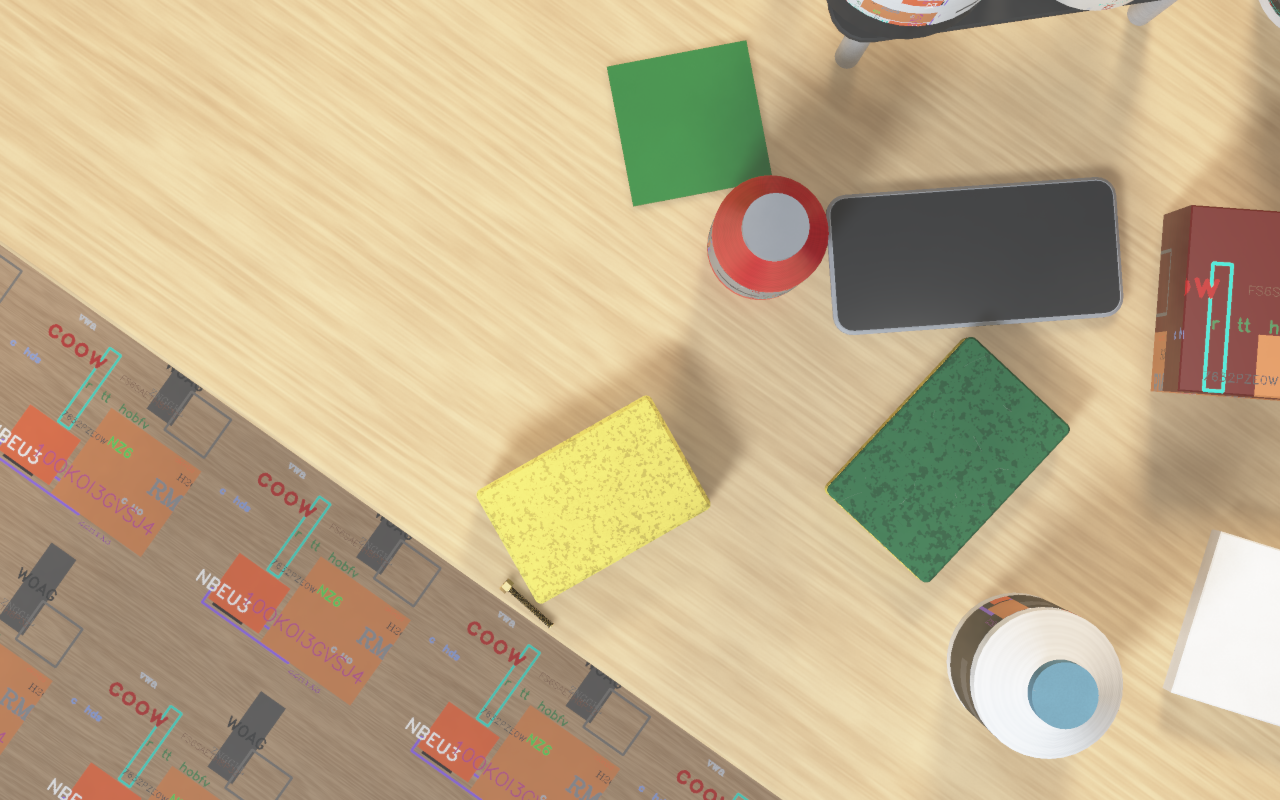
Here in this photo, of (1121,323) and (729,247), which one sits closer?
(729,247)

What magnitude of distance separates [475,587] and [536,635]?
62mm

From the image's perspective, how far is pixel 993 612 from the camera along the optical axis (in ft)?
3.964

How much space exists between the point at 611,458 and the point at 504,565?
87 mm

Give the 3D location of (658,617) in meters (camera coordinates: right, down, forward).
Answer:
(0.009, 0.110, 1.263)

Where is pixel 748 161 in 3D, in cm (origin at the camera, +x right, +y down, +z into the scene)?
(5.5, -12.1, 126.1)

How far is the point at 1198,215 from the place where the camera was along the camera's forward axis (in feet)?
3.931

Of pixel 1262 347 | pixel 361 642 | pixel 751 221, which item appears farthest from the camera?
pixel 361 642

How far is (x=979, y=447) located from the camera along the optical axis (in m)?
1.239

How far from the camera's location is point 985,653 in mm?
1157

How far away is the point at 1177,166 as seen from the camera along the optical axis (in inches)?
49.74

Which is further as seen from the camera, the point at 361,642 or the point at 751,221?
the point at 361,642

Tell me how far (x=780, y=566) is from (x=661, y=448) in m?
0.094

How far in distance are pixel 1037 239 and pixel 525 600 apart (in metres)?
0.316

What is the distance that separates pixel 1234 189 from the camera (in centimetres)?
126.3

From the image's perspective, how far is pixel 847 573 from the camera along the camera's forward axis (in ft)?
4.144

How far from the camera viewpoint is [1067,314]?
4.118ft
